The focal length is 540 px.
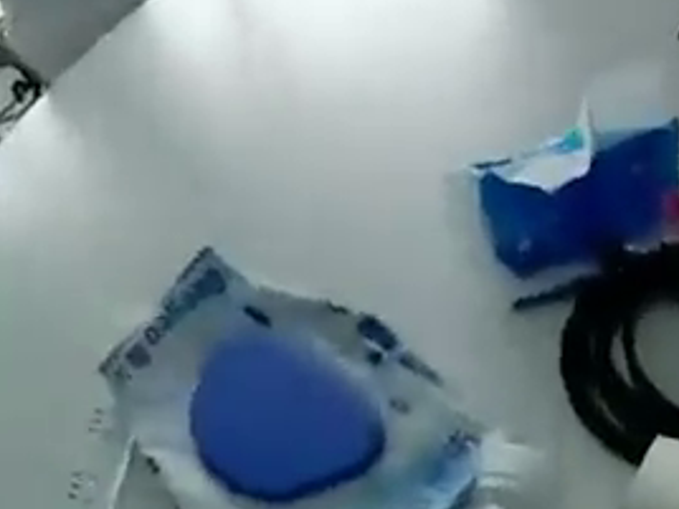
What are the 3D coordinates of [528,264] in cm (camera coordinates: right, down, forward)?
(9.8, 0.4, 27.1)

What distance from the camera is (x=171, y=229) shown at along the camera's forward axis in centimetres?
43.4

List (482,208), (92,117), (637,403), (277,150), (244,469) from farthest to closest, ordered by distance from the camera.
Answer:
(92,117) > (277,150) > (482,208) > (244,469) > (637,403)

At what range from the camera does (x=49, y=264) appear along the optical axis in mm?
499

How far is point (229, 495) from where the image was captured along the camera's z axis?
0.25 m

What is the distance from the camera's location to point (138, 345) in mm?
344

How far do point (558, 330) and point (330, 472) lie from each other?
13.0 centimetres

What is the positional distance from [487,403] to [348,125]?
272 mm

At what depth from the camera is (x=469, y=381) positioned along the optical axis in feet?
0.80

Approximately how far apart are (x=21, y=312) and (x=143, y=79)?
418 millimetres

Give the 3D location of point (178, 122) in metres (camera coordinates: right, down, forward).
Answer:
(-0.182, -0.150, 0.573)

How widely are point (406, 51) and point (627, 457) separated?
413mm

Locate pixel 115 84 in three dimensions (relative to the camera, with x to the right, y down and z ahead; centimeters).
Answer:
(-37.2, -28.5, 80.0)

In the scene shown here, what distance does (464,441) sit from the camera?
219 millimetres

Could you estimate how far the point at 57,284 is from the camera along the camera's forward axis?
465 mm

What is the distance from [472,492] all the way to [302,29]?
577 mm

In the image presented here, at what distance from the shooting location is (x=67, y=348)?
0.40 meters

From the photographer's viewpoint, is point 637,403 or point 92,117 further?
point 92,117

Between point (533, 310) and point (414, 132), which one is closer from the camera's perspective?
point (533, 310)

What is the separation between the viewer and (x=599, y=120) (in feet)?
1.10

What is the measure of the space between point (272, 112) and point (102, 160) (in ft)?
0.81

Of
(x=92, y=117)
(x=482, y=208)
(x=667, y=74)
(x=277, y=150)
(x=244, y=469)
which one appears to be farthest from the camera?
(x=92, y=117)

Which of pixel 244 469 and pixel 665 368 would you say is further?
pixel 244 469
